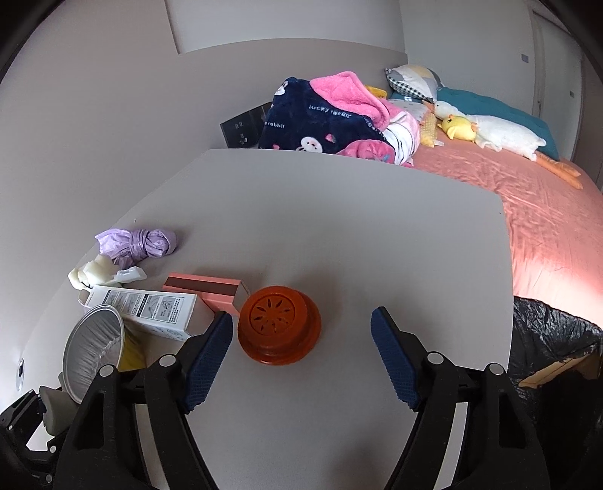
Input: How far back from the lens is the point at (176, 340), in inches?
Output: 5.5 inches
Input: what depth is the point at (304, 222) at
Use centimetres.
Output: 20.1 centimetres
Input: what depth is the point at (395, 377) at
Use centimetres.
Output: 7.8 centimetres
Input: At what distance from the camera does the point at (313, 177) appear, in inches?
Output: 9.9 inches
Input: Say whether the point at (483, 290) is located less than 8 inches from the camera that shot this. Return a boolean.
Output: true
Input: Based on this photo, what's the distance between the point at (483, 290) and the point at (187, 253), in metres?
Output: 0.251 metres
